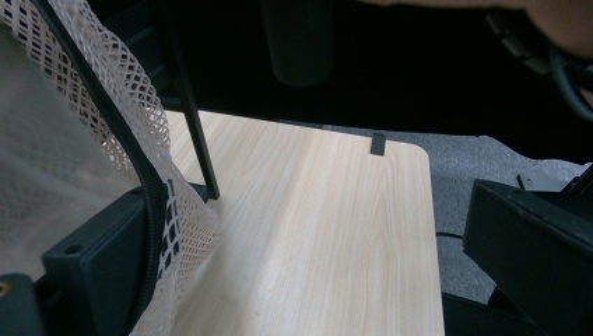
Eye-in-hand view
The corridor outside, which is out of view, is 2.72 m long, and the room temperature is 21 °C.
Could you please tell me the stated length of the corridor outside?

The corridor outside is stated to be 2.72 m long.

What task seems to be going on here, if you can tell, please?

Possibly handling a mesh bag or basket

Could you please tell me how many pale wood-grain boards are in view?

There is one pale wood-grain board in view.

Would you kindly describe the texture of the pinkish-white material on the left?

An open mesh with small holes

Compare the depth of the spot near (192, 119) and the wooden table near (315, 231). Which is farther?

wooden table

